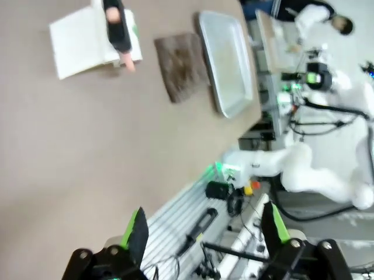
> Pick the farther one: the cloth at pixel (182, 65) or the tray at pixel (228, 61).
the tray
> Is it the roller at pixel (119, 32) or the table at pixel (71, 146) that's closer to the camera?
the roller
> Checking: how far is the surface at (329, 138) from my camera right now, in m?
2.986 m
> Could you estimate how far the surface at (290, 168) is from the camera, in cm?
77.0 cm
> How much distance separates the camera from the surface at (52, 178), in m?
0.291 m
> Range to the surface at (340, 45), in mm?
2330 mm
